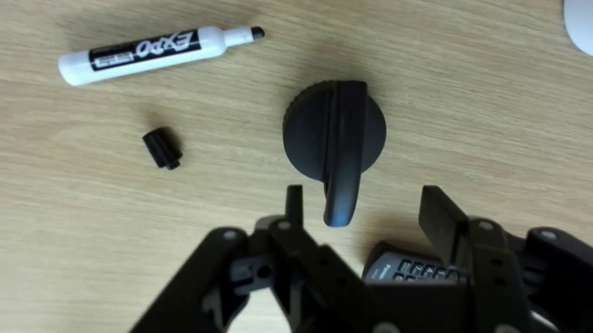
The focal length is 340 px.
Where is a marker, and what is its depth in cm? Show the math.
Location: (105, 63)
Endpoints: (60, 72), (263, 31)
Apparent size = √((263 - 60)² + (72 - 31)²) = 207 px
Real size ≈ 12.1 cm
Distance = focal length × real size / apparent size = 340 × 12.1 / 207 = 19.9 cm
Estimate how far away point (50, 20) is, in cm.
20.2
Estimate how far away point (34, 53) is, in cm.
21.1
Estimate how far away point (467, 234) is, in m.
0.119
